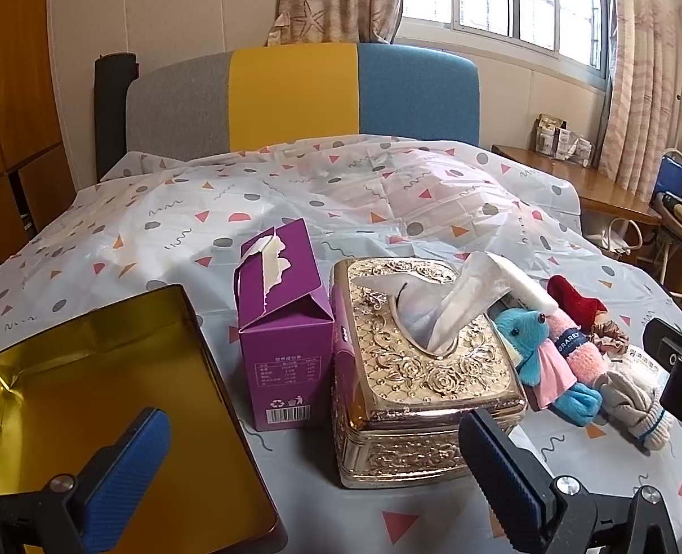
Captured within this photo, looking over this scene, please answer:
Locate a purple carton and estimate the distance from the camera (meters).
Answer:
(282,325), 0.205 meters

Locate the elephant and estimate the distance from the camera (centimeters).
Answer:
(536, 351), 30.4 centimeters

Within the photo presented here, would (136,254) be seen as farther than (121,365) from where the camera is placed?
Yes

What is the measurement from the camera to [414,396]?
187 mm

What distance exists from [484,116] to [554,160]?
1.115 ft

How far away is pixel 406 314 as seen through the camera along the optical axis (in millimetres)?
236

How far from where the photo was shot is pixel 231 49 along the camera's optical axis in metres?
1.016

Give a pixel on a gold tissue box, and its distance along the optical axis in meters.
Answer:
(423, 359), 0.209 meters

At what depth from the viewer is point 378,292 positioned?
261mm

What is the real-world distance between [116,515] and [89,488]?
12 millimetres

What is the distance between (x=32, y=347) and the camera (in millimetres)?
269

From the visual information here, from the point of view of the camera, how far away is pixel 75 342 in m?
0.299

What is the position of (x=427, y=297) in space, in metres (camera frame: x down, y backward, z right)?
(0.013, -0.228, 0.058)

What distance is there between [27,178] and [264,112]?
96.7 cm

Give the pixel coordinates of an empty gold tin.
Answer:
[102,421]

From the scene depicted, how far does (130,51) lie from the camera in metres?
0.952

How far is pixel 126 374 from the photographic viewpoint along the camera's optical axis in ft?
0.971

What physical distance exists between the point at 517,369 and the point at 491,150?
1.204 meters

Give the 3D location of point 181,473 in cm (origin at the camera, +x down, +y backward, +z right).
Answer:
(15.3, -21.8, -12.3)

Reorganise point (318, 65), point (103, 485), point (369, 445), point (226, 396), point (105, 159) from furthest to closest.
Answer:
1. point (105, 159)
2. point (318, 65)
3. point (226, 396)
4. point (369, 445)
5. point (103, 485)

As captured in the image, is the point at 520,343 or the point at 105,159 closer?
the point at 520,343
